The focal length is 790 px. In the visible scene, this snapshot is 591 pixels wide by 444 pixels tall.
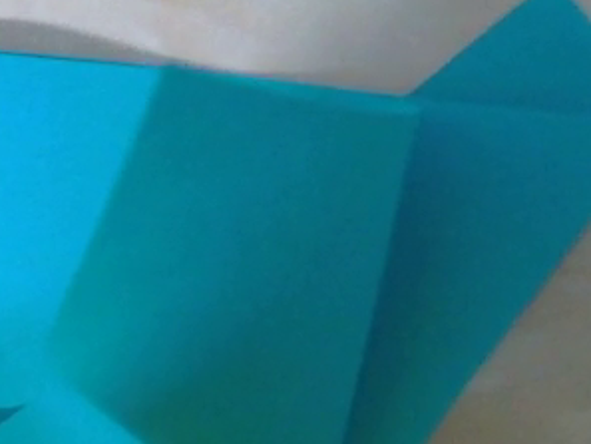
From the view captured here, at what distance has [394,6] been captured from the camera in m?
0.073

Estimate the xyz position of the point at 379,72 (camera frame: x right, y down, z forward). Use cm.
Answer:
(0.7, -1.3, 7.4)

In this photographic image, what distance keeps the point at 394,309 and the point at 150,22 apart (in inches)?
1.57

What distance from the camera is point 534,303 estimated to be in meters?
0.071

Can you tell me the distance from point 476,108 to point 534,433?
0.029m

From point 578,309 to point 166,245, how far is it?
1.61 inches

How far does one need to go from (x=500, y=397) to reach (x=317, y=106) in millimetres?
32

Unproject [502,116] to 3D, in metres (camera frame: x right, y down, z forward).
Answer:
(0.017, -0.009, 0.069)

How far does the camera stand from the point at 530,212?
0.228 ft

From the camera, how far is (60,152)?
0.091 m

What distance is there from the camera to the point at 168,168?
0.084 metres

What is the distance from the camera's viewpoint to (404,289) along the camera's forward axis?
2.94 inches

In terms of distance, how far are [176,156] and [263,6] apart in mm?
18

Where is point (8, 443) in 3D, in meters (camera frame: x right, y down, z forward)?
(-0.039, 0.030, 0.102)

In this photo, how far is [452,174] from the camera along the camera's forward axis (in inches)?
2.80

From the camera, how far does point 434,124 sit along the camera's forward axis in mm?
71

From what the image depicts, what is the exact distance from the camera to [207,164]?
0.268 ft

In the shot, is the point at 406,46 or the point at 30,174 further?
the point at 30,174

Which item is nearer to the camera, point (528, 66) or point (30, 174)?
point (528, 66)
